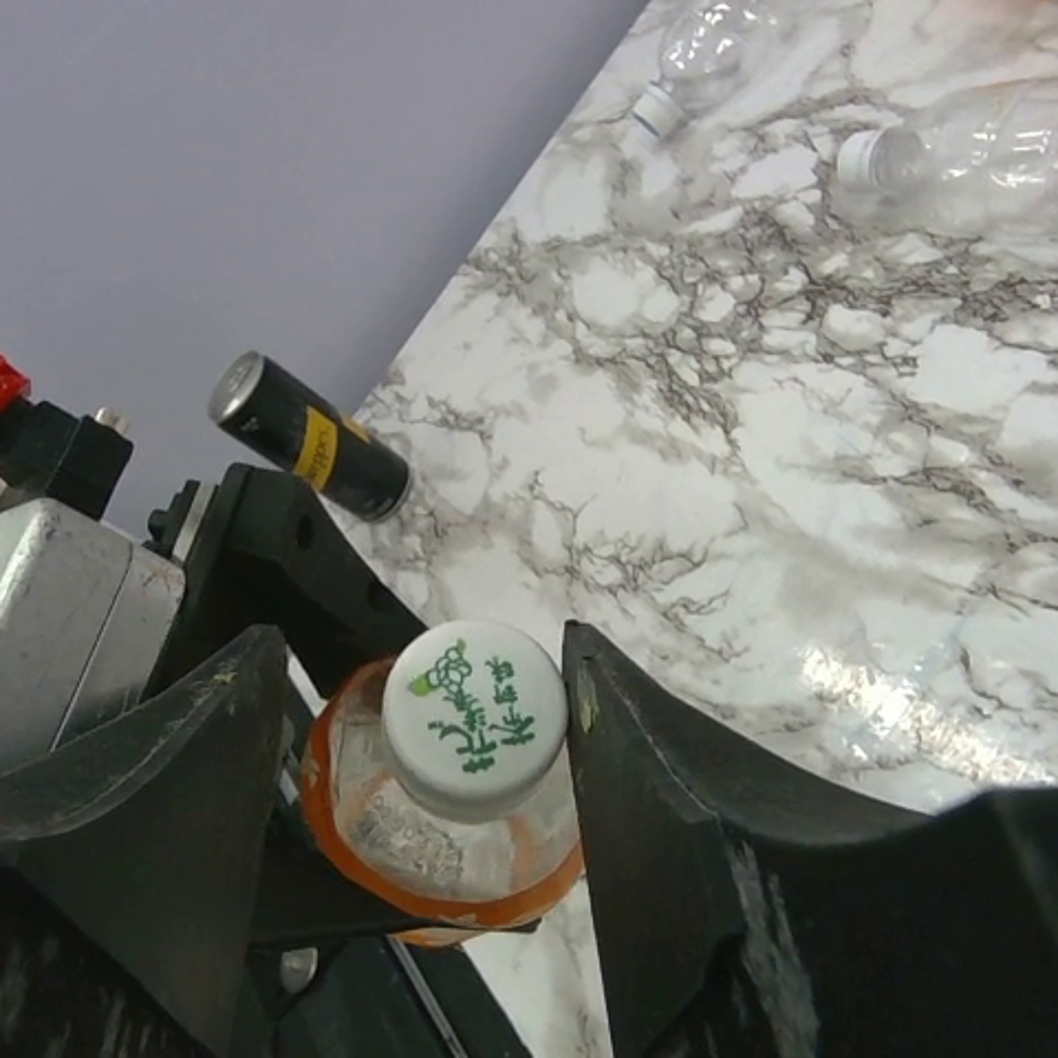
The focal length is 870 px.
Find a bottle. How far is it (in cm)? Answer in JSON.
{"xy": [1050, 155], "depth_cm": 38.9}
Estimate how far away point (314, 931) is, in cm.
18.3
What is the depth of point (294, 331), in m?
0.728
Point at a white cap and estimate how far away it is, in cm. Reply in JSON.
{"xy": [477, 699], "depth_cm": 13.5}
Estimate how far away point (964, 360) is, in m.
0.387
